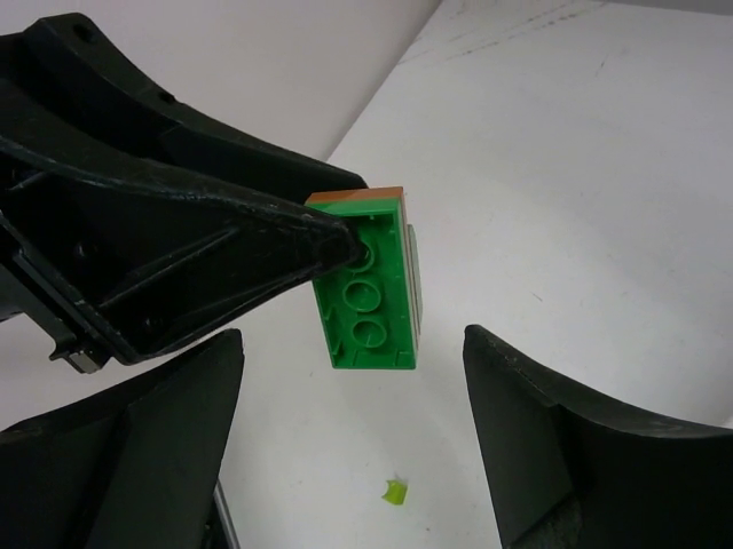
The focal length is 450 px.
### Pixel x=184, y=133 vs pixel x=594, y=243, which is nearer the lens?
That would be pixel x=184, y=133.

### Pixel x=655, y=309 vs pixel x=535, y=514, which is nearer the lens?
That would be pixel x=535, y=514.

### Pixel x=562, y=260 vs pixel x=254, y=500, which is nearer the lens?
That would be pixel x=562, y=260.

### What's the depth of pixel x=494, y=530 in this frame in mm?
The camera is 343 mm from pixel x=494, y=530.

